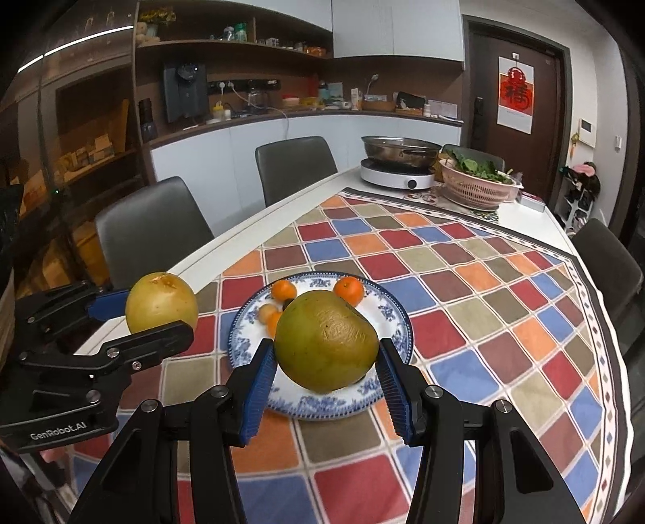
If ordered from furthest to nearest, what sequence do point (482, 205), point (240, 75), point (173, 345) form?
point (240, 75) → point (482, 205) → point (173, 345)

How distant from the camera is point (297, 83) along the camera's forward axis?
159.2 centimetres

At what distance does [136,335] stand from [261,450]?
0.535 ft

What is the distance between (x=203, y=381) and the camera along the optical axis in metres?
0.241

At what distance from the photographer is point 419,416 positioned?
0.065 meters

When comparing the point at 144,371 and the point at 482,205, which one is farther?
the point at 482,205

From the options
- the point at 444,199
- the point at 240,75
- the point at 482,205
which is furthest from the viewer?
the point at 240,75

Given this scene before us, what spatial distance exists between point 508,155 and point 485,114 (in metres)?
0.411

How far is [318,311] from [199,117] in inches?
58.74

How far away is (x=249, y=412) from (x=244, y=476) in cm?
17.2

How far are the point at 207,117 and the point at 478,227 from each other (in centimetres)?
143.9

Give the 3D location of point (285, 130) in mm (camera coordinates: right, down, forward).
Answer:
(-227, -816, 1191)

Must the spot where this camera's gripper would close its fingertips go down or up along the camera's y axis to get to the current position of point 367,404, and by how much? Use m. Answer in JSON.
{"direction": "down", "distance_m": 0.082}

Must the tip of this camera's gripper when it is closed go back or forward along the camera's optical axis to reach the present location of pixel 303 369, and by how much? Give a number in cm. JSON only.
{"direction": "back", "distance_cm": 3.1}

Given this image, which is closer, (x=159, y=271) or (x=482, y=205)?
(x=482, y=205)

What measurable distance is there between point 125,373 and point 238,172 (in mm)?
1149

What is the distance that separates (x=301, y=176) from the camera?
2.940ft

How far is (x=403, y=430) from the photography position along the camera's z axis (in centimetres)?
6.5

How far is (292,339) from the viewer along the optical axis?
99 millimetres

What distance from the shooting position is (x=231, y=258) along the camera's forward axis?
1.426ft

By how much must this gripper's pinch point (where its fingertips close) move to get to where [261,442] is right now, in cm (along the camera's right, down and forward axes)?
(-6.3, 11.8, 6.2)

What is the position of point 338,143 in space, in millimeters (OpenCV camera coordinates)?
(88, -992, 1644)

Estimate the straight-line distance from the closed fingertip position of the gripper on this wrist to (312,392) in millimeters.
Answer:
127

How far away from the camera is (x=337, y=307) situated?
0.106 m

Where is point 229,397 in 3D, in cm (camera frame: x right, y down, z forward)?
(-3.1, 3.9, 7.0)

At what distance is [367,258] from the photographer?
423 mm
